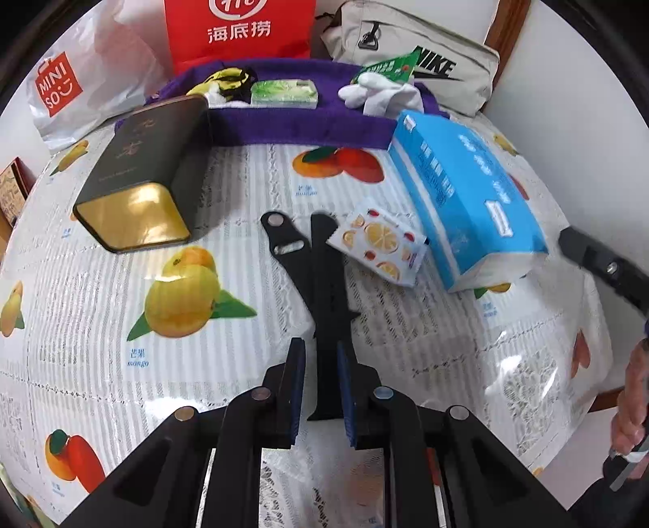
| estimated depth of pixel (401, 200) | 199 millimetres |
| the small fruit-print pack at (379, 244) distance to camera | 166 millimetres |
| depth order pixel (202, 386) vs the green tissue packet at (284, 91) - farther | The green tissue packet at (284, 91) |
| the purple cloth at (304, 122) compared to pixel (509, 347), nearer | Pixel (509, 347) |
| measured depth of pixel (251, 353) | 131 millimetres |
